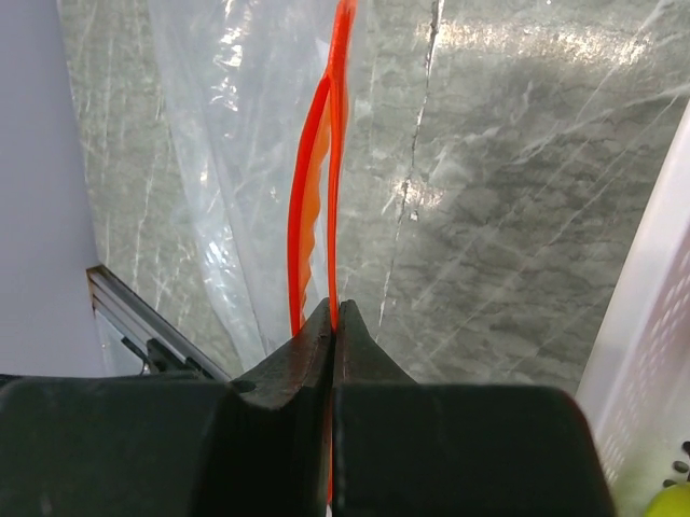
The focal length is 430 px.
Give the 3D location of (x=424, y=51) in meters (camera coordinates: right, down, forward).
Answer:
(0.037, -0.107, 0.219)

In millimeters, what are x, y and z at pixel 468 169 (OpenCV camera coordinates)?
(60, -45, 221)

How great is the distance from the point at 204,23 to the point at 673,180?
13.34 inches

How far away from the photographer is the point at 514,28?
0.619 ft

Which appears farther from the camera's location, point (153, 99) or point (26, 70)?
point (26, 70)

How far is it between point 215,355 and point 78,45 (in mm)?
388

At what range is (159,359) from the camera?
22.15 inches

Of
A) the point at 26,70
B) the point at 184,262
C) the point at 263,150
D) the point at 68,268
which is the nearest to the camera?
the point at 263,150

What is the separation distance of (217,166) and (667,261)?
338 millimetres

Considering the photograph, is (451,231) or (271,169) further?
(271,169)

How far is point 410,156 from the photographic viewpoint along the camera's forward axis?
0.24 m

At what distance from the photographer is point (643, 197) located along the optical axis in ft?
0.57

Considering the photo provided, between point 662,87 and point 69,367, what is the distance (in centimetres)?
83.9

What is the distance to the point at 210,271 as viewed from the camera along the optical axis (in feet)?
1.39

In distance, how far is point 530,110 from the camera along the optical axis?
0.19 m

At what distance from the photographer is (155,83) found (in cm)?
39.5

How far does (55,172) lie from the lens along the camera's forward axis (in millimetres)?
571

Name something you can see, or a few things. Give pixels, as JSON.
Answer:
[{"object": "zipper", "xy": [336, 162]}]
